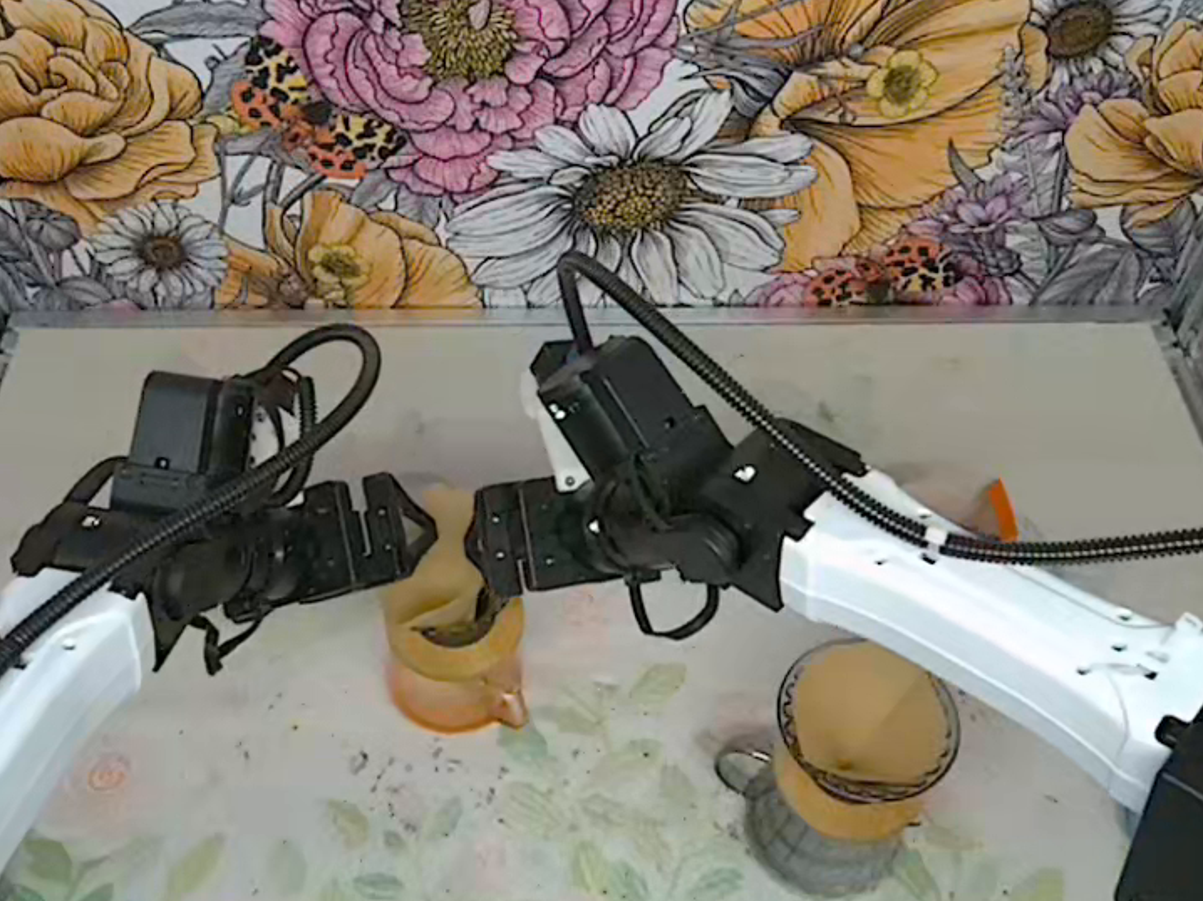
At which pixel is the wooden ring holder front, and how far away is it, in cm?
(811, 808), 80.8 cm
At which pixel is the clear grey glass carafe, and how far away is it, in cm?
(743, 754), 86.9 cm
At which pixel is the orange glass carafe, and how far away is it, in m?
(446, 705), 0.973 m
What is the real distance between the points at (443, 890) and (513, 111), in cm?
64.1
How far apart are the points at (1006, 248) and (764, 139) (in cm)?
28.2
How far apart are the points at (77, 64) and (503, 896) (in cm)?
75.8
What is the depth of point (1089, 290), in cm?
128.8
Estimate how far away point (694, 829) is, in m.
0.912
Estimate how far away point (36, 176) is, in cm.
116.3
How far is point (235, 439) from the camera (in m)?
0.683
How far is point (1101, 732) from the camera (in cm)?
49.8
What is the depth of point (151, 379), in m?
0.661
